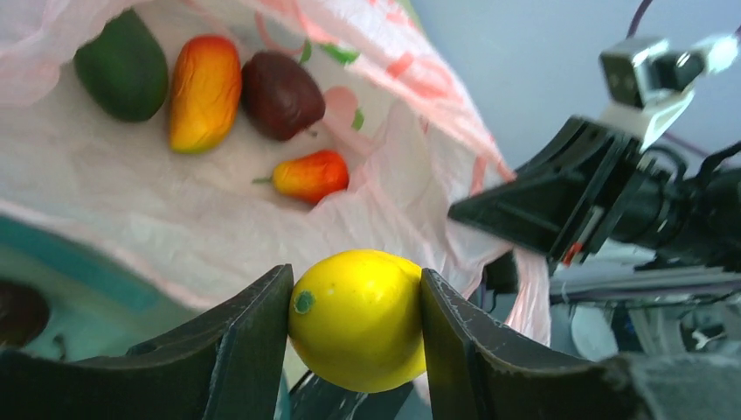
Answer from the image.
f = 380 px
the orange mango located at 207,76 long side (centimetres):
10.2
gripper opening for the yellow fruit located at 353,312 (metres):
0.045
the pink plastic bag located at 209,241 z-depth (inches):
9.2
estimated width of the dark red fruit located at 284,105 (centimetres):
7.1
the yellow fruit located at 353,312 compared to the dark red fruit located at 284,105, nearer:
yellow fruit
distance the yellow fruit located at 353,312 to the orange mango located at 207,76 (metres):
0.271
